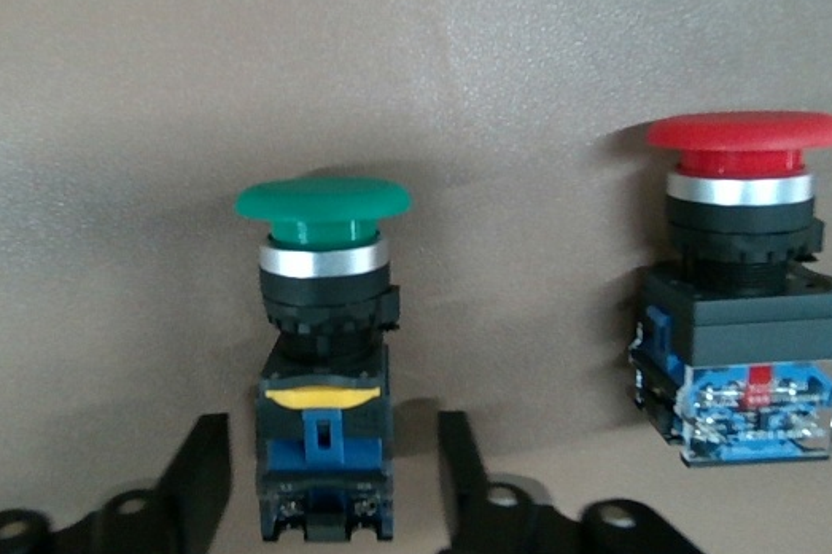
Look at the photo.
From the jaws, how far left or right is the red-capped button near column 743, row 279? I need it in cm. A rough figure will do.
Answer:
Right by 9 cm.
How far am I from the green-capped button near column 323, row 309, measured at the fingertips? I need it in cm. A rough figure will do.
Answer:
5 cm.
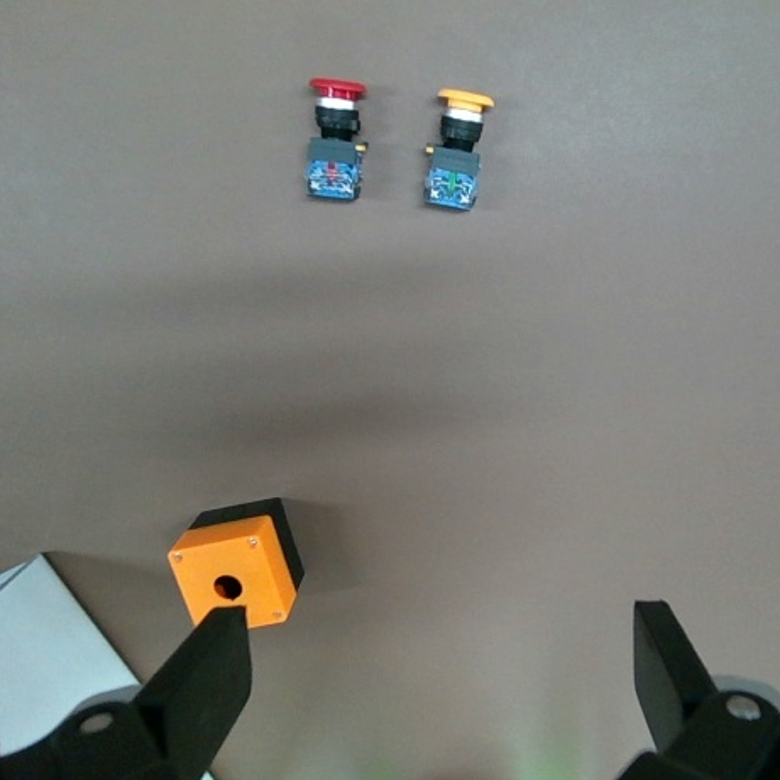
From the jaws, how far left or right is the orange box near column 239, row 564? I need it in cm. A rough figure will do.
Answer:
Left by 17 cm.
